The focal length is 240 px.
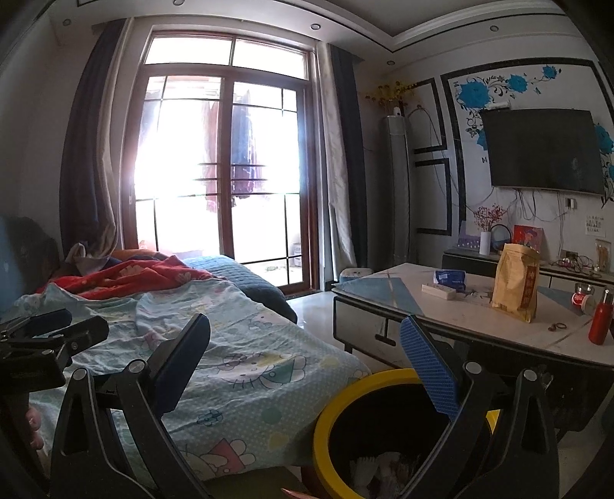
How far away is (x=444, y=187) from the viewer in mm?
2050

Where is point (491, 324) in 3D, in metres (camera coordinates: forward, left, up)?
(0.553, -0.593, -0.232)

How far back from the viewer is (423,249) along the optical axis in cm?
233.0

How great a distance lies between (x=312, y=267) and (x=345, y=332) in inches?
51.35

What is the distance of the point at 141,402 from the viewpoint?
0.04m

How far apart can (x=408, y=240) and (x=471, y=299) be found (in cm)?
153.4

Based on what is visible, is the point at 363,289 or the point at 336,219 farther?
the point at 336,219

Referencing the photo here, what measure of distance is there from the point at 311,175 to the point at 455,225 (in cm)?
151.9

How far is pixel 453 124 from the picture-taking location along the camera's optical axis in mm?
1791

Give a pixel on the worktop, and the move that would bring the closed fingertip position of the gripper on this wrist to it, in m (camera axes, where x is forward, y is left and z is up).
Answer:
(480, 323), offset (0.451, -0.562, -0.191)

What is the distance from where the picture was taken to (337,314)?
1063mm

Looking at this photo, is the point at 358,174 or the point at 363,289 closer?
the point at 363,289

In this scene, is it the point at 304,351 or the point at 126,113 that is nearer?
the point at 304,351

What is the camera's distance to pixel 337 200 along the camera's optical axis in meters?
2.03

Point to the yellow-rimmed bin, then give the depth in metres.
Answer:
[326,415], 0.258 metres

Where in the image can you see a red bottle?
(601,321)

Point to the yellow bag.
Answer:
(516, 282)

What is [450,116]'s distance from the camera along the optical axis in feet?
5.88

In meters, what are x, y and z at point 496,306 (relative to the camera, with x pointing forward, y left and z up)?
(0.636, -0.702, -0.200)

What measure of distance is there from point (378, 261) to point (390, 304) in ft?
5.23

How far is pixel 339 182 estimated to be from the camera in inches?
78.18
